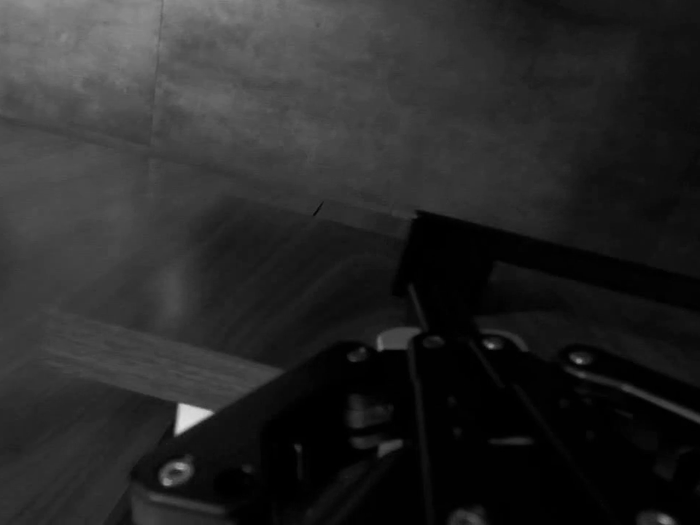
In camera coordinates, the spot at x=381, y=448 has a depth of 12 centimetres.
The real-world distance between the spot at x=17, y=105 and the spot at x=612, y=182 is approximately 107 centimetres.
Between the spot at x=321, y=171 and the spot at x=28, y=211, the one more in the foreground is the spot at x=28, y=211.
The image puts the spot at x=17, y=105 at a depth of 98 centimetres.
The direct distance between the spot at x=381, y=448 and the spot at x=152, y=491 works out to 6 centimetres.
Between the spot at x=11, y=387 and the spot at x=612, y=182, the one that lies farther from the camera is the spot at x=612, y=182.
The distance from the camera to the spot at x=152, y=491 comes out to 8 centimetres.
